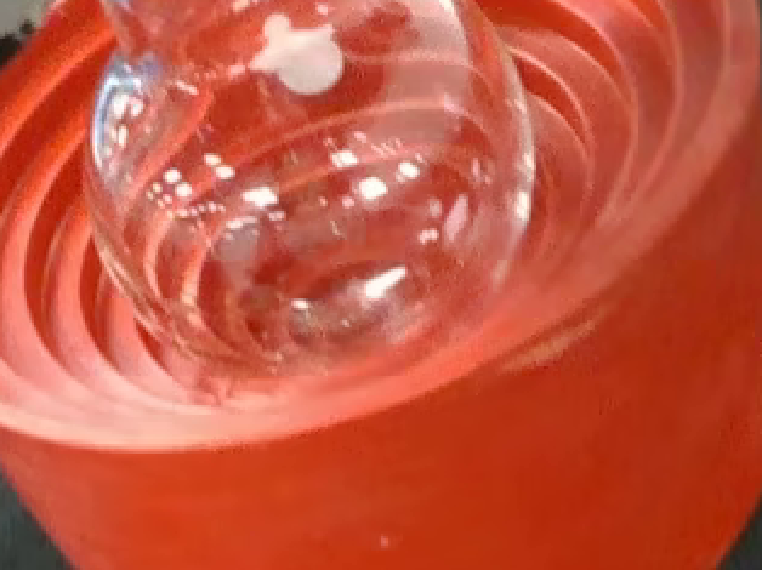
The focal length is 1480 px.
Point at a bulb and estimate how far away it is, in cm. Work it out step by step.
Location: (309, 151)
Opposite edges: (88, 144), (532, 144)
Size in pixels = 532 - 88 = 444 px
True size ~ 4.8 cm
Depth = focal length * true size / size in pixels = 1480 * 4.8 / 444 = 16.0 cm
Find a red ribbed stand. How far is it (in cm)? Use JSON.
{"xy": [428, 539], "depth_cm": 14.0}
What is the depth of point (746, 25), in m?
0.140
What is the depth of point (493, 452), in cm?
13.3
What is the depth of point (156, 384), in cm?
16.9
